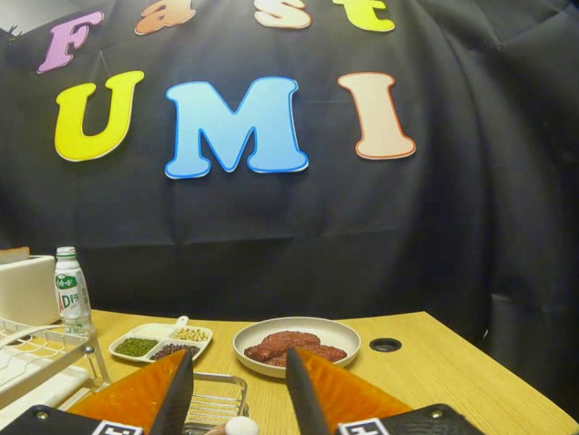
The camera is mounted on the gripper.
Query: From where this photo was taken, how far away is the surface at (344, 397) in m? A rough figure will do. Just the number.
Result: 0.09
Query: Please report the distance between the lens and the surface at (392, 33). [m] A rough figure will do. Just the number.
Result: 0.77
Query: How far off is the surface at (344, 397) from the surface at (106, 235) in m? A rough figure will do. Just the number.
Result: 0.74
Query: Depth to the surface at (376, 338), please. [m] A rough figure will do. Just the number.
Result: 0.47
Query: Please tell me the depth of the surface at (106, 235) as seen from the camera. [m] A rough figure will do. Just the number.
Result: 0.65
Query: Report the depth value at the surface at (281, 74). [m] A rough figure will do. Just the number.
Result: 0.73
